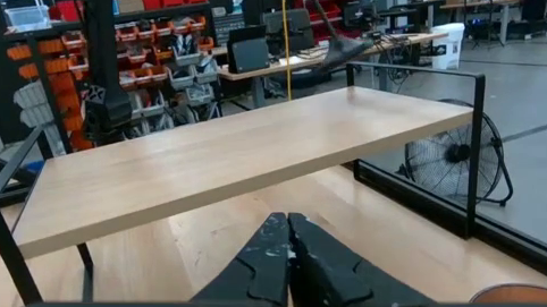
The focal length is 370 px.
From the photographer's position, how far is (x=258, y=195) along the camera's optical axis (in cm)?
57.4

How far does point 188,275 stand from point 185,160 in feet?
0.498

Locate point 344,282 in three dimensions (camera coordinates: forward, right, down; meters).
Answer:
(0.064, 0.012, 0.023)

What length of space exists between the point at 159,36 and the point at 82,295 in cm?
210.1

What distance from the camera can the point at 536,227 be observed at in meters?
1.813

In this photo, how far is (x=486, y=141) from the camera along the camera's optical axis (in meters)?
1.996

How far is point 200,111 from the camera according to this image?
2.464m

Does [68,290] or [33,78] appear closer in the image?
[68,290]

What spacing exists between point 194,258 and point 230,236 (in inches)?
2.33

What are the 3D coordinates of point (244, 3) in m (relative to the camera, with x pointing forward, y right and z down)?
(4.713, -0.380, -1.912)

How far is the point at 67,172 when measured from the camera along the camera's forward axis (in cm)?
34.4

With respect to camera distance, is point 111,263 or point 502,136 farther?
point 502,136

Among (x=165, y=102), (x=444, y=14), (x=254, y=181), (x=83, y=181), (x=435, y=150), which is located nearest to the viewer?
(x=254, y=181)

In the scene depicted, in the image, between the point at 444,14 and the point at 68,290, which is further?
the point at 444,14

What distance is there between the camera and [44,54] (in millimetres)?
2327

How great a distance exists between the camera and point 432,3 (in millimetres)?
4638

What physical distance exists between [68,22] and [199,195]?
230.5cm

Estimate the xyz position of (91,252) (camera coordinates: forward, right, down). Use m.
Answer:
(0.473, -0.246, 0.133)

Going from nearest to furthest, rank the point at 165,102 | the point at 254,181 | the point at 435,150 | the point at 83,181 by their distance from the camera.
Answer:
the point at 254,181, the point at 83,181, the point at 435,150, the point at 165,102

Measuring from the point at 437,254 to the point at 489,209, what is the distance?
1873mm

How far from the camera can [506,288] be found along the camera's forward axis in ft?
0.753

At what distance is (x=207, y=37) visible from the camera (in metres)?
2.412

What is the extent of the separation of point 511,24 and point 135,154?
6016mm
